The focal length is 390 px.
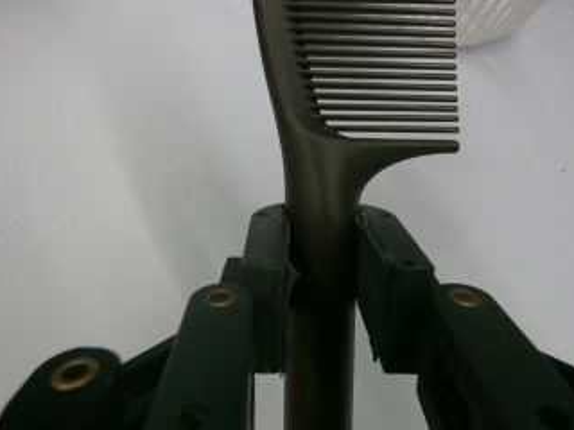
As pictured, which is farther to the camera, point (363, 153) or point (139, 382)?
point (363, 153)

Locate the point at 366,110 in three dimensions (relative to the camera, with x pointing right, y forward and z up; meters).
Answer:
(0.018, 0.090, 0.024)

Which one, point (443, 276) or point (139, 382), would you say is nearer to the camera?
point (139, 382)

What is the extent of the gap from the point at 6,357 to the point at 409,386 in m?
0.175

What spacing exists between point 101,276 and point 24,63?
132mm

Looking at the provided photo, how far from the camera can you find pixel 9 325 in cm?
17.0

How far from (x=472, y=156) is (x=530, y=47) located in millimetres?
92

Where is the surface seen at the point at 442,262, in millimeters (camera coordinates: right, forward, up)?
(76, 191, -23)

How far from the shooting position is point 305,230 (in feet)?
0.293

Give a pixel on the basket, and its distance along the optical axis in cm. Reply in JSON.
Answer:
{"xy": [494, 18], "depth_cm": 20.9}

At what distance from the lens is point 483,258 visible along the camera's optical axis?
193 mm

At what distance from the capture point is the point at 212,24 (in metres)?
0.231

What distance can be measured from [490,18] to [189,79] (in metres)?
0.168

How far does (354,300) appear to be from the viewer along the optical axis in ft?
0.298

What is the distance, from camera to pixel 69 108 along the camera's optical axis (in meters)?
0.207

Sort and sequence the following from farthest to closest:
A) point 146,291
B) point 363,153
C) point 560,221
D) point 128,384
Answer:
point 560,221 → point 146,291 → point 363,153 → point 128,384

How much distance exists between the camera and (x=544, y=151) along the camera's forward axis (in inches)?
8.50

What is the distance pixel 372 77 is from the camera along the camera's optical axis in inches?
3.54
